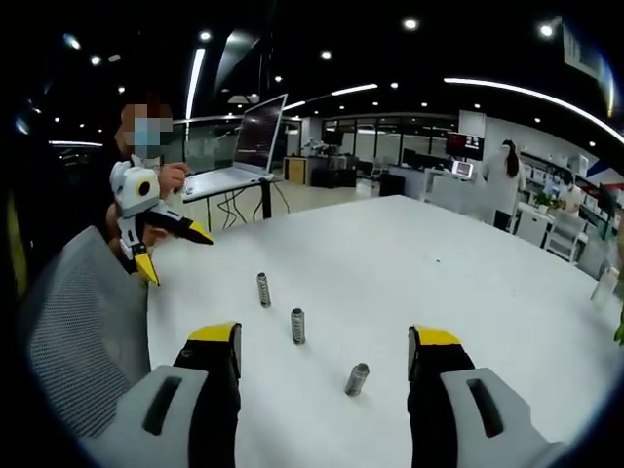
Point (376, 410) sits 6.0 inches from the camera.
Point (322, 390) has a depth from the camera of 7.1 inches.
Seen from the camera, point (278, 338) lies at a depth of 9.8 inches.
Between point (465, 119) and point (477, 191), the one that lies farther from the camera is point (465, 119).
